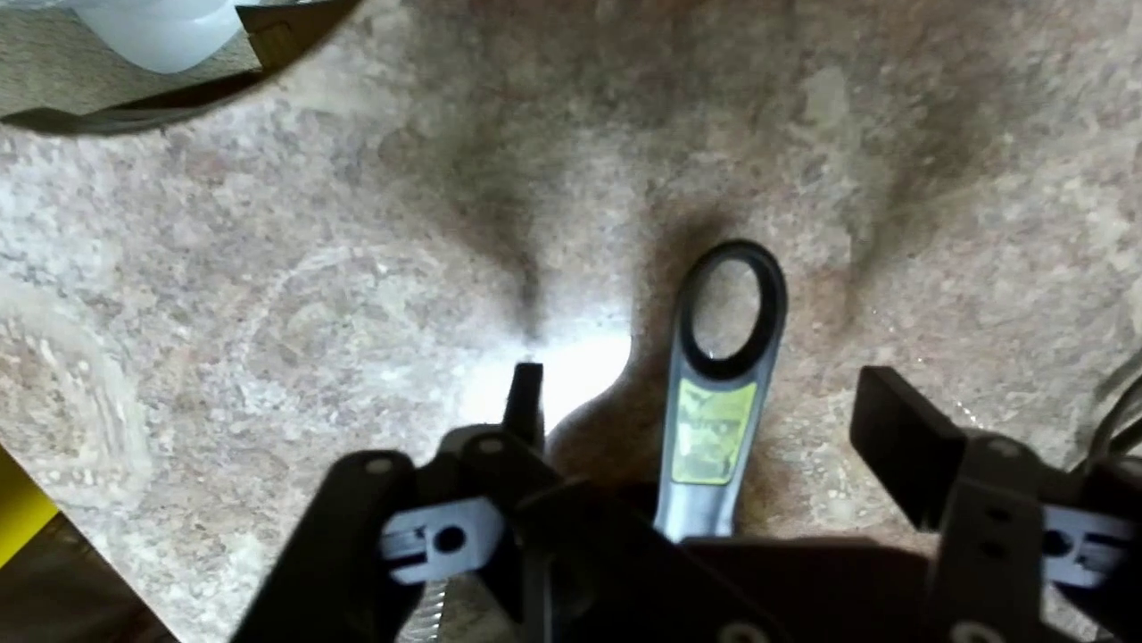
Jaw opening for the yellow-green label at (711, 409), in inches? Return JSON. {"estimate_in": 0.6}
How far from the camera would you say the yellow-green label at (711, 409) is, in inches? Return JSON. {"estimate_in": 5.6}
